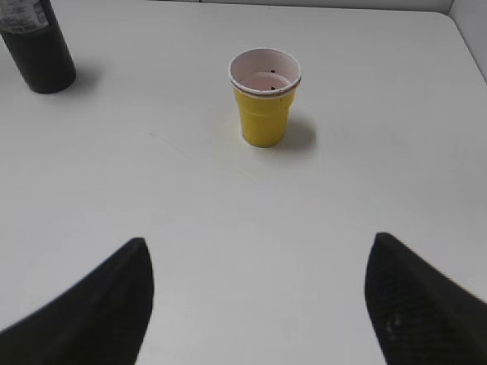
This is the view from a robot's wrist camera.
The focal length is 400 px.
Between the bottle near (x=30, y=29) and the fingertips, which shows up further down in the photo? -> the fingertips
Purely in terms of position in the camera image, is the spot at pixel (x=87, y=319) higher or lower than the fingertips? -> lower
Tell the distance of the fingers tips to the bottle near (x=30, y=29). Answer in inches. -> about 16.8 inches
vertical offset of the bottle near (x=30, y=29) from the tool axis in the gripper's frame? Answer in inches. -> 1.7 inches up
